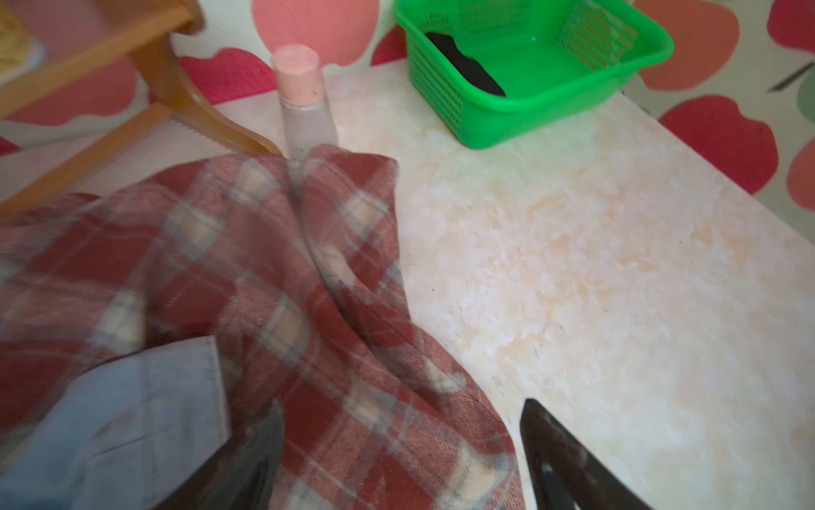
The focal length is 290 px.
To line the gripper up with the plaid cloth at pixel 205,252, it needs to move 17 centimeters to the left.
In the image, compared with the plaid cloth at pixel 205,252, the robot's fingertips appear lower.
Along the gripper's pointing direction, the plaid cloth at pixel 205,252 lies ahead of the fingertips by 16 centimeters.
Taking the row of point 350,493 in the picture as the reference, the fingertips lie above it.
